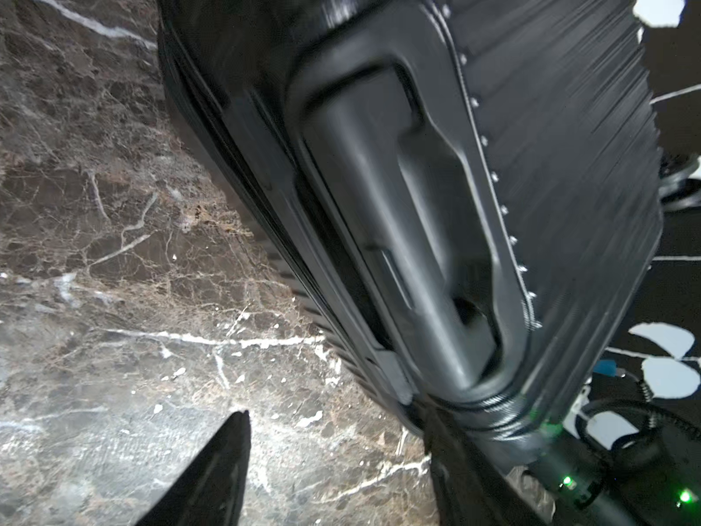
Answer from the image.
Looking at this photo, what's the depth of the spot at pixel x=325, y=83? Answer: ~9.0 centimeters
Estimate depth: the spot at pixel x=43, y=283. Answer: ~20.0 centimeters
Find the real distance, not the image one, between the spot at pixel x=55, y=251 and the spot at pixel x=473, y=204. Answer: ~27.8 centimeters
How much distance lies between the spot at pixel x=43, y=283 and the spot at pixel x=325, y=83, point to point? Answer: ~24.9 centimeters
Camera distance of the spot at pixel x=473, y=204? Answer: ~11.8 centimeters
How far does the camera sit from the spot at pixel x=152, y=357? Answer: ~23.8 centimeters
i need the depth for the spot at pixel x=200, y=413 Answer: ~25.9 centimeters
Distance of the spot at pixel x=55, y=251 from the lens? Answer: ~20.4 centimeters
